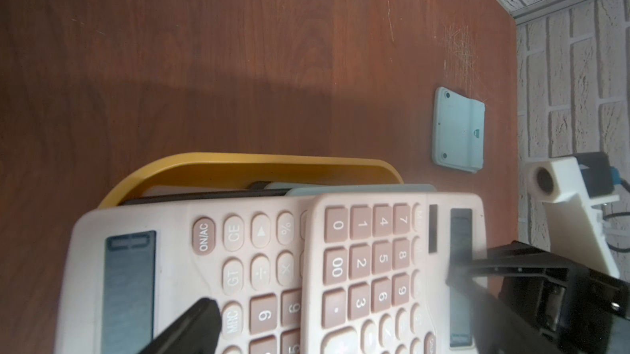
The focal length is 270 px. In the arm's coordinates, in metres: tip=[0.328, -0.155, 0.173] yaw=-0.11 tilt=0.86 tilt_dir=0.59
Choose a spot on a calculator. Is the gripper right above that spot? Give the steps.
Calculator: at (384, 318)
Where the gripper would land: (271, 258)
Gap right in the image ≈ 0.068 m
Gap up in the image ≈ -0.046 m
Image right, in the arm's axes = (cos(yaw), sin(yaw)) = (cos(-0.11), sin(-0.11)) = (0.994, -0.110)
Image up, in the arm's axes = (-sin(yaw), cos(yaw)) = (0.110, 0.994)
Move = gap right × image right + gap up × image up = 0.068 × (0.994, -0.110) + (-0.046) × (0.110, 0.994) = (0.063, -0.053) m
Target = tip + move = (0.328, -0.155) + (0.063, -0.053) = (0.391, -0.208) m
Length of the move = √(0.063² + (-0.053)²) = 0.082 m
Lined up (within 0.02 m)? 0.082 ≥ 0.02, so no
